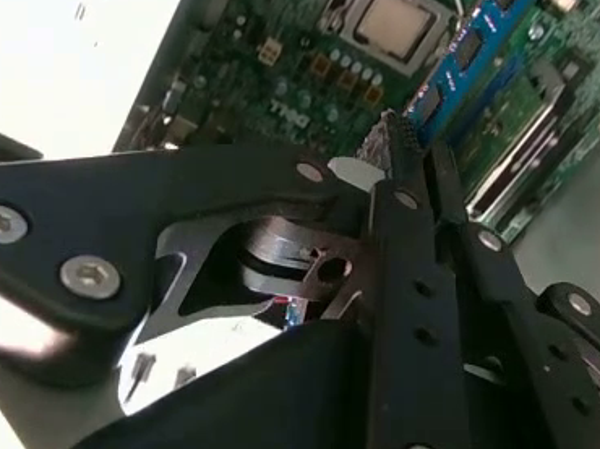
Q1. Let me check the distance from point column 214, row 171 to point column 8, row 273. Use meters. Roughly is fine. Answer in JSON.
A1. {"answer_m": 0.04}

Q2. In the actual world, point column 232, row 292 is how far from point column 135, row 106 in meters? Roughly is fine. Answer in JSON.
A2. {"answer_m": 0.17}

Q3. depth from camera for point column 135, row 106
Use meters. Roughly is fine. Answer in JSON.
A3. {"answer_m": 0.26}

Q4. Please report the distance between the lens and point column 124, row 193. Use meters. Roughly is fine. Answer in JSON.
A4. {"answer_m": 0.09}

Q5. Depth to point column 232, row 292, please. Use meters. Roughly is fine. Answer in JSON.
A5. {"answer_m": 0.11}

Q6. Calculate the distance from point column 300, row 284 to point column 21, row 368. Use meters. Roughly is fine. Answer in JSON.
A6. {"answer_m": 0.05}

